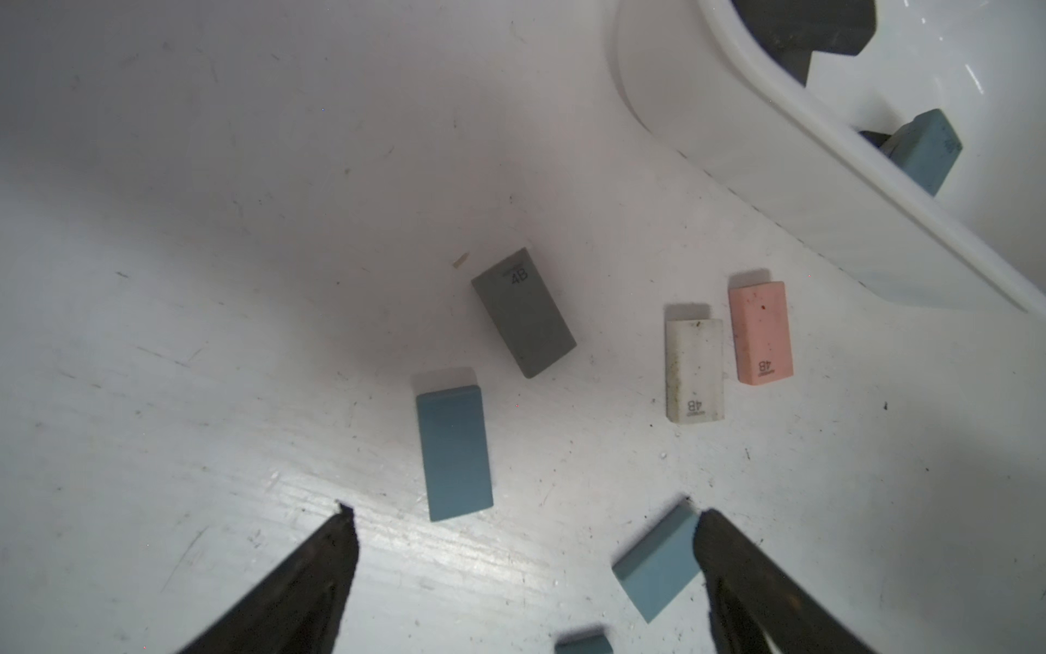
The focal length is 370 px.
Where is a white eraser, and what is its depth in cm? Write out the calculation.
Position in the image: (692, 337)
Endpoints: (665, 372), (722, 371)
Span in the image = √((722 - 665)² + (372 - 371)²) = 57 px
Actual span ≈ 2.6 cm
Depth = focal length · actual span / span in the image = 370 · 2.6 / 57 = 16.9 cm
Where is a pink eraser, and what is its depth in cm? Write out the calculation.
Position in the image: (760, 337)
Endpoints: (756, 285), (766, 382)
Span in the image = √((766 - 756)² + (382 - 285)²) = 98 px
Actual span ≈ 4.4 cm
Depth = focal length · actual span / span in the image = 370 · 4.4 / 98 = 16.6 cm
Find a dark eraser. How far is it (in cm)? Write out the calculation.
Position in the image: (510, 287)
Endpoints: (497, 263), (552, 362)
Span in the image = √((552 - 497)² + (362 - 263)²) = 113 px
Actual span ≈ 4.3 cm
Depth = focal length · actual span / span in the image = 370 · 4.3 / 113 = 14.1 cm
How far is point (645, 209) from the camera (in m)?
0.168
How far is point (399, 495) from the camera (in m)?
0.146
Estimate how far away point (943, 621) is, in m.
0.224
